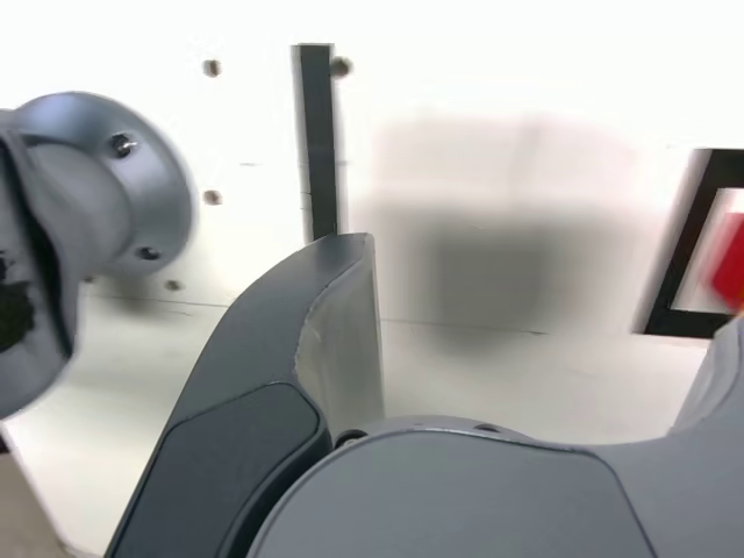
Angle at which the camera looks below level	60°
